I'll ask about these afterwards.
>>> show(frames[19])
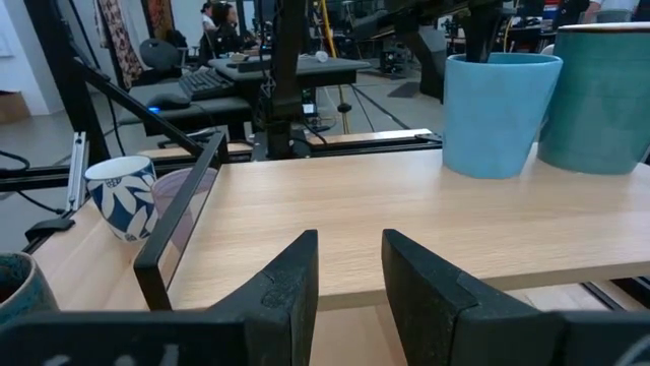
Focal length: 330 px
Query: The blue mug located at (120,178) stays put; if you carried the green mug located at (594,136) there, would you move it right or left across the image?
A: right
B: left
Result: B
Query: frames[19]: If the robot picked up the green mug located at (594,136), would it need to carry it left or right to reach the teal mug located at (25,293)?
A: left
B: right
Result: A
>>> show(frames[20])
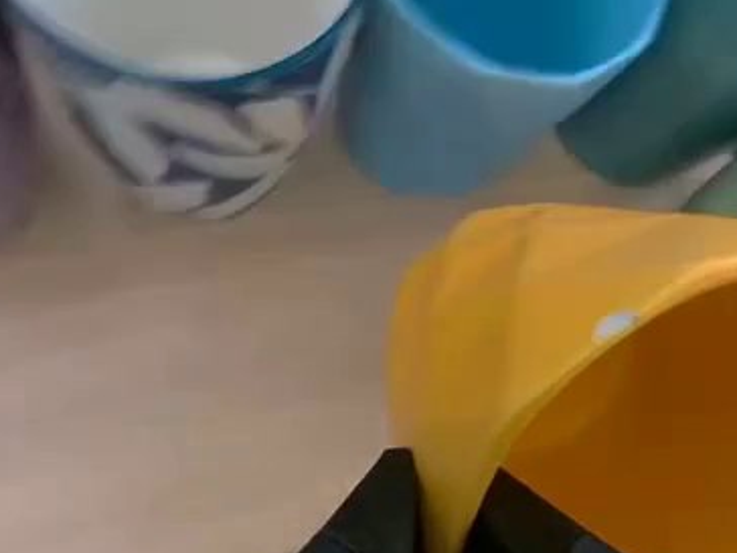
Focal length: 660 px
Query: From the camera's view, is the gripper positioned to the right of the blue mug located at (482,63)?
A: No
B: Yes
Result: A
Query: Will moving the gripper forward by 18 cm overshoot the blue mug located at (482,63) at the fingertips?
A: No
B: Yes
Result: B
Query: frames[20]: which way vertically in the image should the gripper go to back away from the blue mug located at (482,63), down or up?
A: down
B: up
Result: A
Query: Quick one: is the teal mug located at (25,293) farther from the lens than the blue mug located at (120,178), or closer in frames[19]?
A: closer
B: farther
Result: A
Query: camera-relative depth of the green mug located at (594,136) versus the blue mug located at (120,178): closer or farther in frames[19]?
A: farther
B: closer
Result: B
